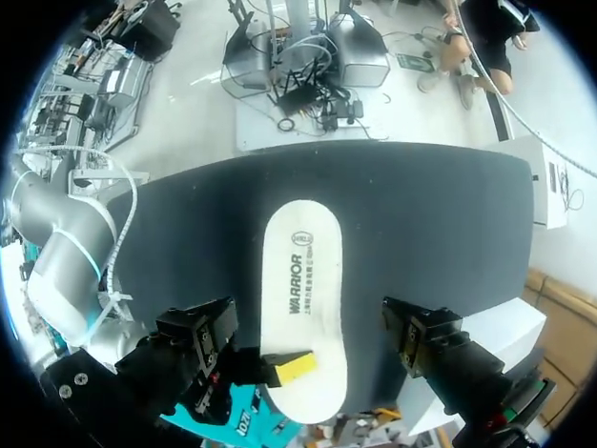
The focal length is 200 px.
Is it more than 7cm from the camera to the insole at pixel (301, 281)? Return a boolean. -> True
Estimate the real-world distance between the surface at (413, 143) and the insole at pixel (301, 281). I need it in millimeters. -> Approx. 297mm.
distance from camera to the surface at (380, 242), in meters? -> Approx. 0.312m.
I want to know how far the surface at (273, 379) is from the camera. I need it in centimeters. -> Approx. 13.2cm.
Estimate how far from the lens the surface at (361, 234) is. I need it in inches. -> Approx. 12.4in.
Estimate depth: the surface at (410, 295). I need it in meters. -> Approx. 0.317m.
